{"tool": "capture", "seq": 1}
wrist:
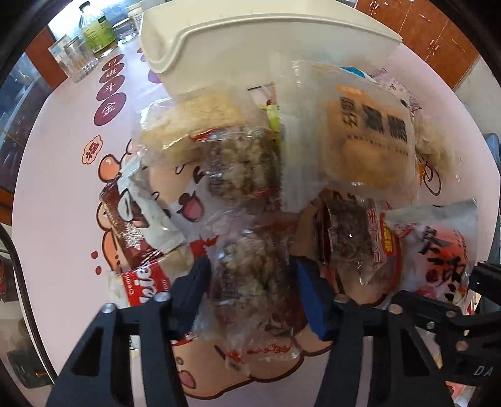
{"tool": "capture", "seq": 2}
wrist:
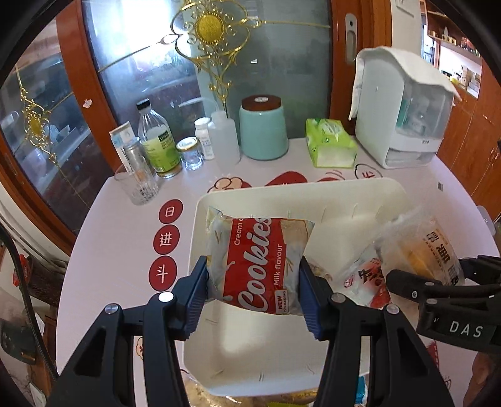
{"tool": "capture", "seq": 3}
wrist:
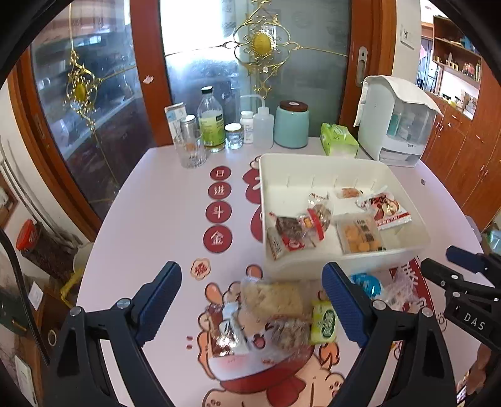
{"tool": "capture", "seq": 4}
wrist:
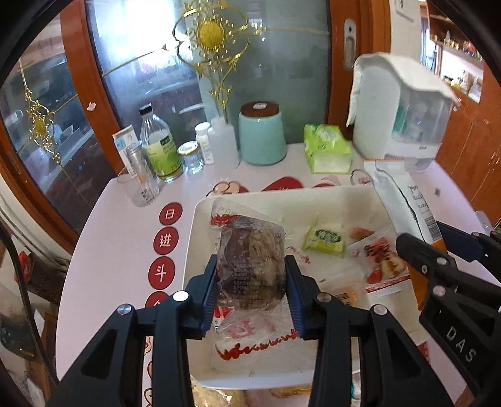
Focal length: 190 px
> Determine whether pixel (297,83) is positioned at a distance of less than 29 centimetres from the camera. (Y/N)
N
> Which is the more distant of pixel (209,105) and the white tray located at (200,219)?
pixel (209,105)
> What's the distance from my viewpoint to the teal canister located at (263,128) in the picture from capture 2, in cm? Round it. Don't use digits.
thirty-seven centimetres
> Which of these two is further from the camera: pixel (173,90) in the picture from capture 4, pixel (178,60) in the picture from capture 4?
pixel (173,90) in the picture from capture 4
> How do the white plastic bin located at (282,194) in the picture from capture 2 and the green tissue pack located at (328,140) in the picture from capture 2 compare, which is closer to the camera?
the white plastic bin
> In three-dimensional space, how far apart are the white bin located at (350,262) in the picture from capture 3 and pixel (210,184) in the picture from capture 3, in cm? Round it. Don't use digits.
thirty-six centimetres
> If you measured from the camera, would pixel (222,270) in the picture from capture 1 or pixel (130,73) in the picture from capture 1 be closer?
pixel (222,270) in the picture from capture 1
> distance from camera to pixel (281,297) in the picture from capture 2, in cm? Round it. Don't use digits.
ten centimetres
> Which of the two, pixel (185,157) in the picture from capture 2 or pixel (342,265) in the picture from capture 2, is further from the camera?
pixel (185,157) in the picture from capture 2
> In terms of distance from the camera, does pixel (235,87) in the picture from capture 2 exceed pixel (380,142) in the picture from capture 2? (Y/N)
Y
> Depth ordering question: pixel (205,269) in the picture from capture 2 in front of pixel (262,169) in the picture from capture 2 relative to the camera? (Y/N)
Y
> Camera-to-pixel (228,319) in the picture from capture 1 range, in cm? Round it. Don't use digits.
ten centimetres
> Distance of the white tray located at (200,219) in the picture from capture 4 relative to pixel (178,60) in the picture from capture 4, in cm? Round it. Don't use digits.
thirty-nine centimetres
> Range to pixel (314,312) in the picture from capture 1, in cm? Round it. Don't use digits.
seven centimetres
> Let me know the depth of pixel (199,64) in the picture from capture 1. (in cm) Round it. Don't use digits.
eleven centimetres
